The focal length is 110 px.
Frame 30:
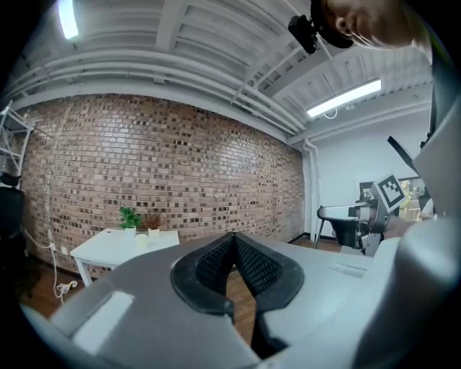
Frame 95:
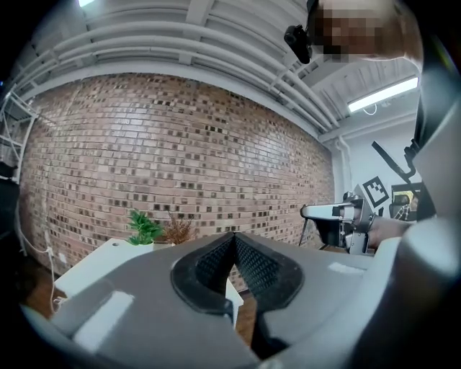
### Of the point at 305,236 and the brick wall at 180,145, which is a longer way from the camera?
point at 305,236

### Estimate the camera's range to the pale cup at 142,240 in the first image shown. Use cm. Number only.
62.9

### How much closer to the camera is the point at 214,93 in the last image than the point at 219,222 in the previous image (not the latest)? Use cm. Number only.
35.7

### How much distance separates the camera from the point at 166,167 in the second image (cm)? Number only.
75.9

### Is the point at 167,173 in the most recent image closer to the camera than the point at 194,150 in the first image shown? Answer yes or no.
Yes.

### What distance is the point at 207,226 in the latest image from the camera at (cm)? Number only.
85.3

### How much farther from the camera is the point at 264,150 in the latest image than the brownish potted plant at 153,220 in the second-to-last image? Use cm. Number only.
36.6

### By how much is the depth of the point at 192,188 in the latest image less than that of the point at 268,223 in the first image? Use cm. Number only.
95.9

